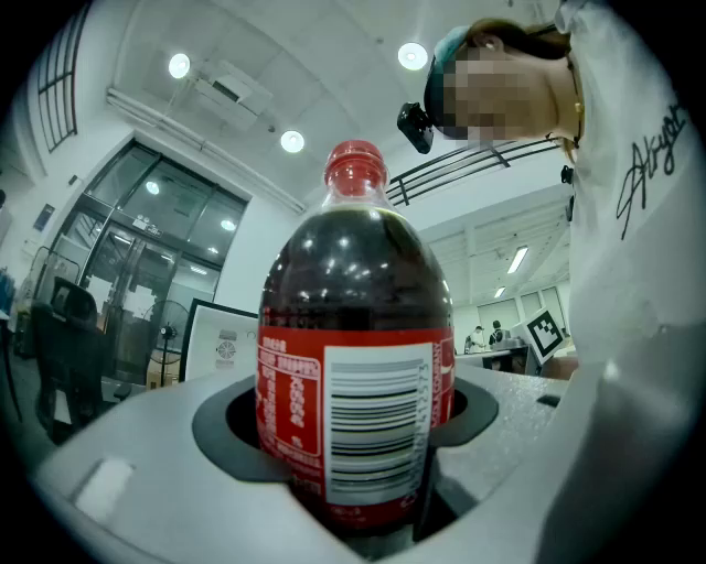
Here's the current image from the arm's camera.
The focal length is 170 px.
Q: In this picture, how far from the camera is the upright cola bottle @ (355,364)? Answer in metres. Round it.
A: 0.05 metres.
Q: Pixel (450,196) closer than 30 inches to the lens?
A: No.
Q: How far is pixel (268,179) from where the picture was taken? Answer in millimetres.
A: 3688 millimetres.
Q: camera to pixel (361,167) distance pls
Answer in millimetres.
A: 81 millimetres.
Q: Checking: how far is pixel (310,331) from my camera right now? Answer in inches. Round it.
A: 2 inches.
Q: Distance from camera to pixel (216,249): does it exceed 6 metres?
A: No.
